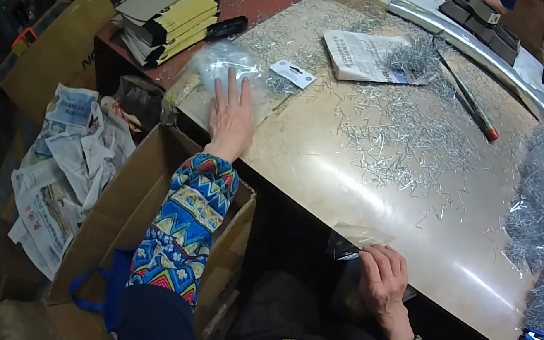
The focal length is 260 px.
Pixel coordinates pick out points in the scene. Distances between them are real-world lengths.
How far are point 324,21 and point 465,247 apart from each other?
0.678 meters

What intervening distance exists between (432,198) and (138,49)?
82.9cm

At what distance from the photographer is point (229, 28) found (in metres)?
0.620

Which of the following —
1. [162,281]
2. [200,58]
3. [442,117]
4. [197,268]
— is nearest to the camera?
[162,281]

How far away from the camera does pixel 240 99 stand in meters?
0.458

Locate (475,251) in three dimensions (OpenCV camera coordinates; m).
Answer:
(0.388, 0.153, 0.354)

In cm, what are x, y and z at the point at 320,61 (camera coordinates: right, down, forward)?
(11.0, -26.3, 56.5)

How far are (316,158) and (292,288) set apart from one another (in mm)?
305

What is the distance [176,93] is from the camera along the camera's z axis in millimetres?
525

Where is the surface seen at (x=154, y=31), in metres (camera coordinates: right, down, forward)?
(-0.336, -0.382, 0.573)

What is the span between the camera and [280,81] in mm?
529

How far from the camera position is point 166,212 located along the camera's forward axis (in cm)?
33.1

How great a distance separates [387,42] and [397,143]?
0.327 meters

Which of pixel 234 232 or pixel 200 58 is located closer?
pixel 234 232

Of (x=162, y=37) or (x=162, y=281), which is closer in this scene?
(x=162, y=281)

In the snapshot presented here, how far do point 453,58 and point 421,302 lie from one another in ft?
2.217

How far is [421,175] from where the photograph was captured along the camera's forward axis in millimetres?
427

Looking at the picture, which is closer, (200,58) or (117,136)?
(200,58)

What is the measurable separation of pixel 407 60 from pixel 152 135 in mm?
631

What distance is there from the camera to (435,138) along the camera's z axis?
0.457m

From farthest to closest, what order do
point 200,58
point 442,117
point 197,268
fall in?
point 200,58
point 442,117
point 197,268

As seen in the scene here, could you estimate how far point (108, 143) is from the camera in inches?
28.07

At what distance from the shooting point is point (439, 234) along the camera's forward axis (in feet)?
1.245
